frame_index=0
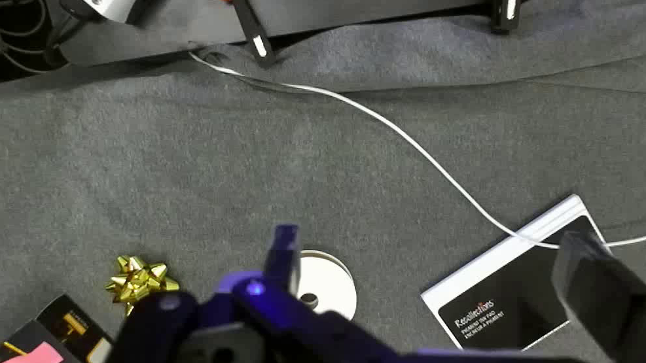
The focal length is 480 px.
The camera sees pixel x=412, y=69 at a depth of 442mm.
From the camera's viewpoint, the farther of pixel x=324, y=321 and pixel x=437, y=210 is pixel x=437, y=210.
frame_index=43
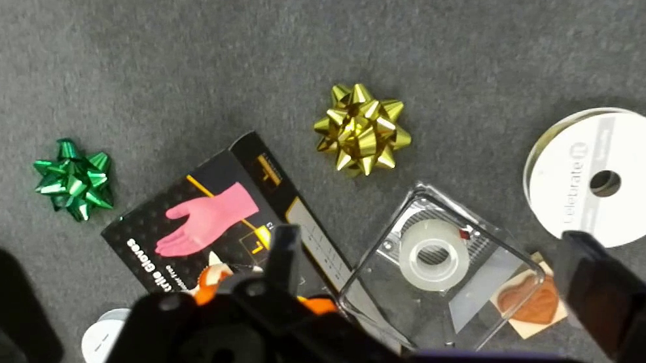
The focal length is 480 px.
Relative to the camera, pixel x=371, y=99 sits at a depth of 339mm.
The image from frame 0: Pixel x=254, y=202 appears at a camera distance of 495mm.
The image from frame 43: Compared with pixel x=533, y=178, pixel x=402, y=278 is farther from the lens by 62mm.
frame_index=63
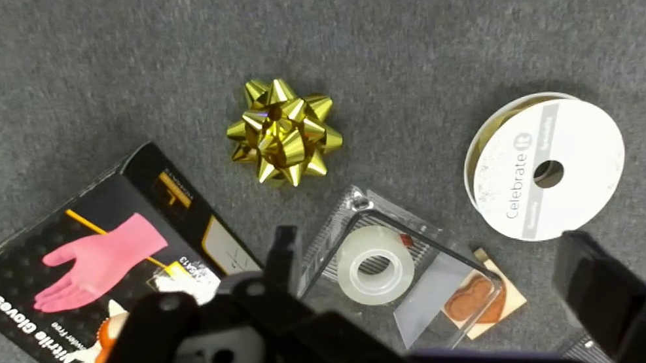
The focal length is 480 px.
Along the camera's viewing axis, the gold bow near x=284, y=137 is 286mm out.
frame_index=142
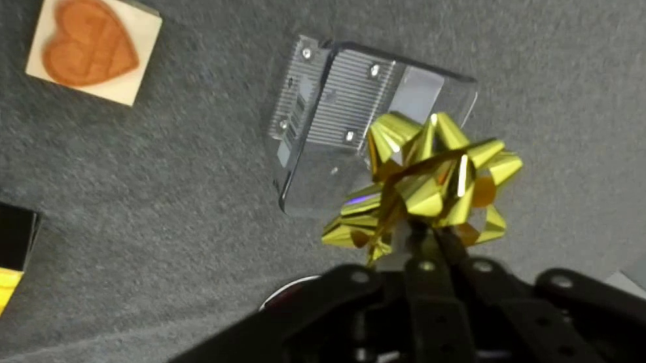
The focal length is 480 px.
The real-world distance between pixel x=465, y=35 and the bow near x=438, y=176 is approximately 228mm.
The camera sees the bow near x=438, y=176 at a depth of 153mm.
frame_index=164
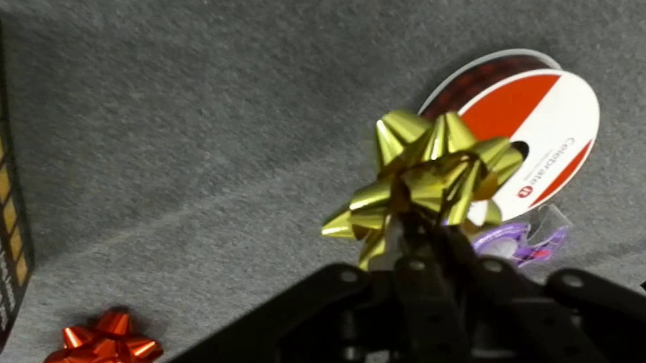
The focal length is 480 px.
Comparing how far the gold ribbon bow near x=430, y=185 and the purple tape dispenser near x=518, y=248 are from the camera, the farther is the purple tape dispenser.
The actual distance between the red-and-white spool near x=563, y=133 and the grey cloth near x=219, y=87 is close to 181mm.
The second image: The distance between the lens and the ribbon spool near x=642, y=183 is 321mm.
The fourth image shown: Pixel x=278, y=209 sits 370mm from the camera.
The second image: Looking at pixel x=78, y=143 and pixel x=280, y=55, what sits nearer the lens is pixel x=280, y=55.
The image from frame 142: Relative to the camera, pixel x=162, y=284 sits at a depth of 370mm.
